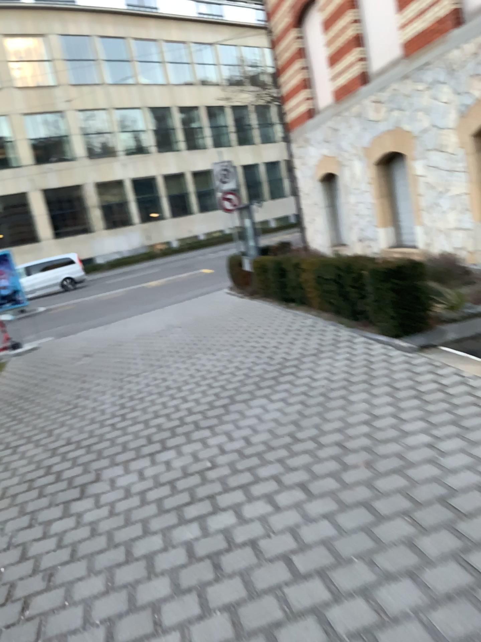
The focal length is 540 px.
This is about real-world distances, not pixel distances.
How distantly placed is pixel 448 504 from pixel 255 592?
999 millimetres

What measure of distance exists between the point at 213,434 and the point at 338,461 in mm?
1233

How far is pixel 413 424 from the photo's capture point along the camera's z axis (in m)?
3.51

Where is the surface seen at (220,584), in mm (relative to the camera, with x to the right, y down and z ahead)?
(-81, 1161, 2311)

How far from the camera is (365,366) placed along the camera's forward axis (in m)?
4.91

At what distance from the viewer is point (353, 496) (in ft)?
9.16

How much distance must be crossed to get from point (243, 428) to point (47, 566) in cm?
175

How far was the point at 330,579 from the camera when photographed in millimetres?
2176

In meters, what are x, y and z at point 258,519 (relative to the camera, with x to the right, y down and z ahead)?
(0.10, 1.06, 2.78)

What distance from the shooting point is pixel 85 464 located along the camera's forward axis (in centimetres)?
411

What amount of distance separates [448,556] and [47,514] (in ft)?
7.97

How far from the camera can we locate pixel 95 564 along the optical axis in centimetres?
271

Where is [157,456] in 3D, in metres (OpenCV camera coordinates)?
(-0.60, 1.04, 3.94)

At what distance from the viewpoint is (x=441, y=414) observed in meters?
3.61

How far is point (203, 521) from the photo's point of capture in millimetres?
2877

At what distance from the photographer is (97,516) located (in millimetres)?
3221
